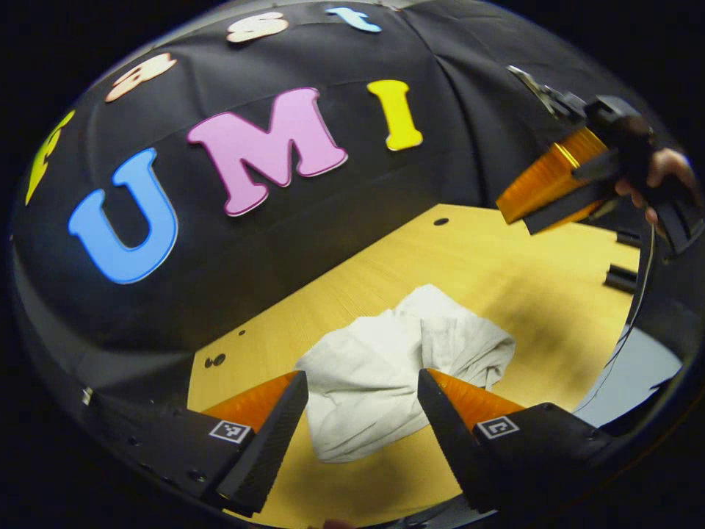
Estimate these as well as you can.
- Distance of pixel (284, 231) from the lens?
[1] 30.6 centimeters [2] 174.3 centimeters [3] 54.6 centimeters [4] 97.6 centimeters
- [3]
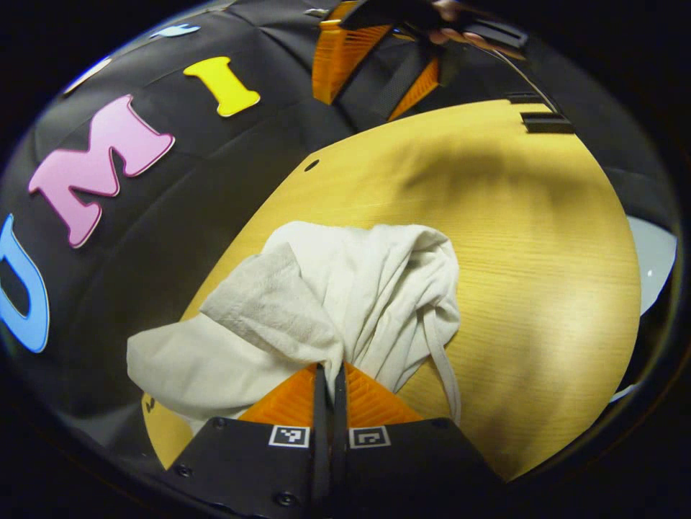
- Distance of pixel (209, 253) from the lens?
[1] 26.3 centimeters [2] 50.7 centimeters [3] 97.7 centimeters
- [2]
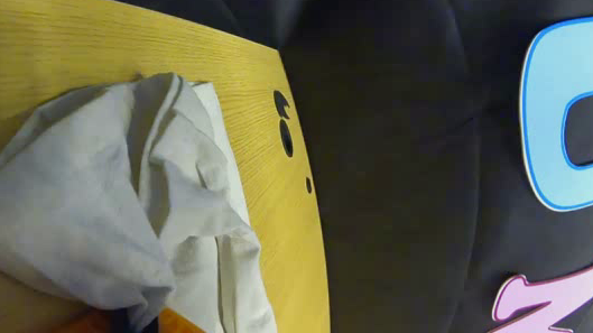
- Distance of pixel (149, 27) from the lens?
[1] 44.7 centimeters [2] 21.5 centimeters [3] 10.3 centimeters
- [2]
